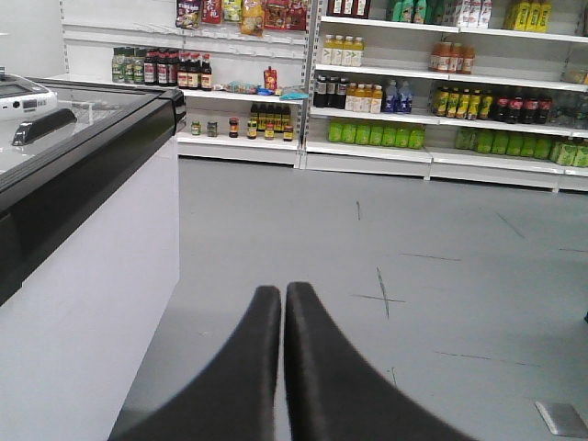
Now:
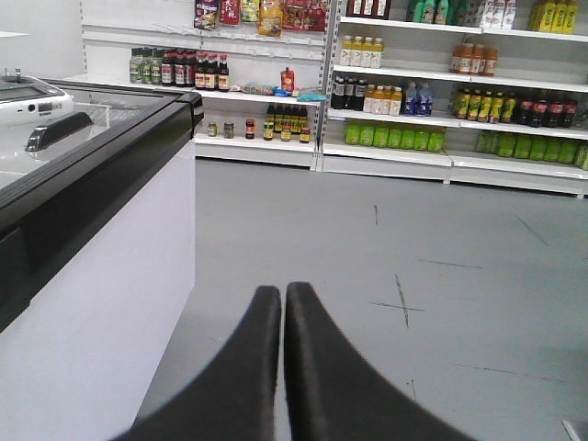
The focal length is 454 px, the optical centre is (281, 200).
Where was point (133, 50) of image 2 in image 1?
[115, 49]
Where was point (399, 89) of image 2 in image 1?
[379, 87]
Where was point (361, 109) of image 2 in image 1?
[343, 107]
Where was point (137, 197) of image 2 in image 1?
[121, 191]
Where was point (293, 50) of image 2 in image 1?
[275, 49]
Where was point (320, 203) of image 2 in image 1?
[303, 200]
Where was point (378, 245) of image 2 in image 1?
[360, 240]
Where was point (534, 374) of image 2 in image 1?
[509, 360]
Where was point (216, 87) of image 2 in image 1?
[199, 86]
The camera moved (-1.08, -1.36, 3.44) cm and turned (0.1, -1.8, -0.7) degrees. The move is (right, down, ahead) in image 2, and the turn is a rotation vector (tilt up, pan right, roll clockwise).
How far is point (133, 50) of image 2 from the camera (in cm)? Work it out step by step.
In image 1: (115, 49)
Lens distortion: small
With the camera's turn undone = (115, 49) rotated by (-0.1, 1.8, 0.7) degrees = (133, 50)
Shift in x = 133 - 133 = 0 px, too small to triangulate
Estimated depth ≈ 325.5 cm
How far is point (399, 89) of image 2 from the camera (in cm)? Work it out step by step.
In image 1: (379, 87)
Lens distortion: small
With the camera's turn undone = (379, 87) rotated by (-0.1, 1.8, 0.7) degrees = (395, 88)
Shift in x = 395 - 399 = -4 px, too small to triangulate
Estimated depth ≈ 308.4 cm
